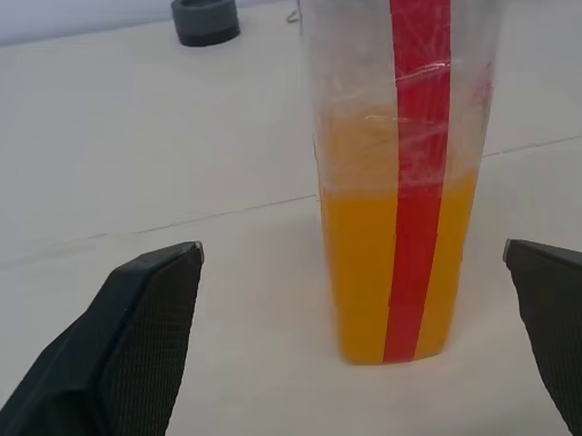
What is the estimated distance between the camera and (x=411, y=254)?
13.2 cm

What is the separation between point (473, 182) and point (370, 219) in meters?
0.031

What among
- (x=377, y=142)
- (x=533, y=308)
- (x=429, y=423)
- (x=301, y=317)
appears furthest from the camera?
(x=301, y=317)

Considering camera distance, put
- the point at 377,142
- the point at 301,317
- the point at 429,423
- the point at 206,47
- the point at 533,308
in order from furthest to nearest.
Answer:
the point at 206,47
the point at 301,317
the point at 429,423
the point at 377,142
the point at 533,308

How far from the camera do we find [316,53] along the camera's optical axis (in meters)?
0.107

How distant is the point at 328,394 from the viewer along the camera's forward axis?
16.1 cm

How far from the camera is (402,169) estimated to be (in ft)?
0.385

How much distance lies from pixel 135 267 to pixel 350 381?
0.360 feet

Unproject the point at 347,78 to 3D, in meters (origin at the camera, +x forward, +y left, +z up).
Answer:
(0.107, -0.013, 0.033)

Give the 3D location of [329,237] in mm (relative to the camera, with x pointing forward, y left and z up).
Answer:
(136, -12, -6)

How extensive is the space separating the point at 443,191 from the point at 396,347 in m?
0.065

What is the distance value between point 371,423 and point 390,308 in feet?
0.134

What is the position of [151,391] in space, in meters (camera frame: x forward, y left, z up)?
(0.074, 0.022, -0.028)

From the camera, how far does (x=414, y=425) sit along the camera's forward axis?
0.485ft

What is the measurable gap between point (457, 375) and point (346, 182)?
8.8 cm

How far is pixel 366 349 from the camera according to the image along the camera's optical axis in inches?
6.30

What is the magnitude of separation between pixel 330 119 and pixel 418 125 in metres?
0.022

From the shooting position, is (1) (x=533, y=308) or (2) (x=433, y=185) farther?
(2) (x=433, y=185)

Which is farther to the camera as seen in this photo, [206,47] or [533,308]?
[206,47]

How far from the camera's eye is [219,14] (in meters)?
0.451

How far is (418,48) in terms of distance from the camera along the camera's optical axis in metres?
0.101

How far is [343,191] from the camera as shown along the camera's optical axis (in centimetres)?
12.3
